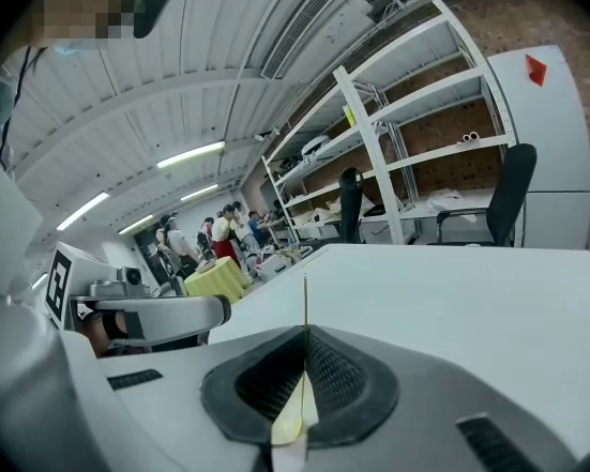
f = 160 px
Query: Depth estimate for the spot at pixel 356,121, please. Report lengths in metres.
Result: 1.241
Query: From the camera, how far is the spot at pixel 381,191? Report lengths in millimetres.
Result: 1290
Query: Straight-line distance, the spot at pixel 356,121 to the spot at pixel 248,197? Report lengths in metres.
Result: 5.335
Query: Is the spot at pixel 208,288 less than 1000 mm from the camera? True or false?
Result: False.
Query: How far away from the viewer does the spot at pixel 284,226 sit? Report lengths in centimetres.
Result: 440.4
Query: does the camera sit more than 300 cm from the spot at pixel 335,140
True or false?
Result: False.
